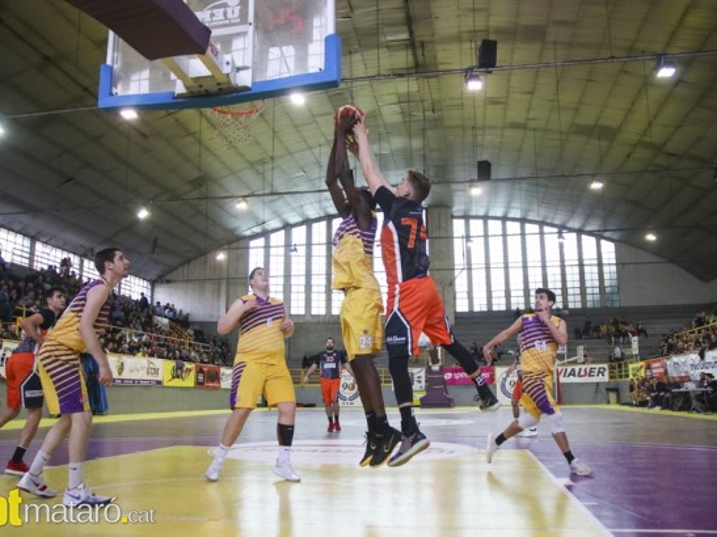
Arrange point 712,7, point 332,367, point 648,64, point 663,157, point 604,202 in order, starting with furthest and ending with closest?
1. point 604,202
2. point 663,157
3. point 648,64
4. point 712,7
5. point 332,367

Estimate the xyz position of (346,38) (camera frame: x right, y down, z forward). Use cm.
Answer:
(-41, -810, 2253)

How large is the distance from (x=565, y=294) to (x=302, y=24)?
39.8 meters

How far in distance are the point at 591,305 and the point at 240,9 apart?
1611 inches

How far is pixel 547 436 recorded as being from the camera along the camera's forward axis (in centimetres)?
1185

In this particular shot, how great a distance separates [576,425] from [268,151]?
2104 centimetres

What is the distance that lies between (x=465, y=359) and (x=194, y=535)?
2.62 meters

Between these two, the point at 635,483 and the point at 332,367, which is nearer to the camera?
the point at 635,483

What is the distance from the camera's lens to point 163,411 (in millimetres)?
25797

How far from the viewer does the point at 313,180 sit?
3610cm

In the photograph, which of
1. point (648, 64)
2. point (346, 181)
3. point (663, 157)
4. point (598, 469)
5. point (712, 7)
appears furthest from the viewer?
point (663, 157)

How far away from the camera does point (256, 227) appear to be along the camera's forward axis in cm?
4226

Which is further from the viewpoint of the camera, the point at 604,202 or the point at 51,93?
the point at 604,202

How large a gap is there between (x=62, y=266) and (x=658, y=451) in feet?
92.5

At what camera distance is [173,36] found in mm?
5265

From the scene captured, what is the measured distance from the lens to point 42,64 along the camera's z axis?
2105 centimetres

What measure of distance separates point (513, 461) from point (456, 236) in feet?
118

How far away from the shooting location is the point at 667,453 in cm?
840

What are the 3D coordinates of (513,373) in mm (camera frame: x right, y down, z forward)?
(7465, 5094, 30859)

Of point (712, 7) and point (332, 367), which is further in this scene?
point (712, 7)

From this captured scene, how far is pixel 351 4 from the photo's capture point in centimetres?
2091

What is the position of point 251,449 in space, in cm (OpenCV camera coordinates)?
(-154, 261, 919)

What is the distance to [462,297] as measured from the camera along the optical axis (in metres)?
43.5
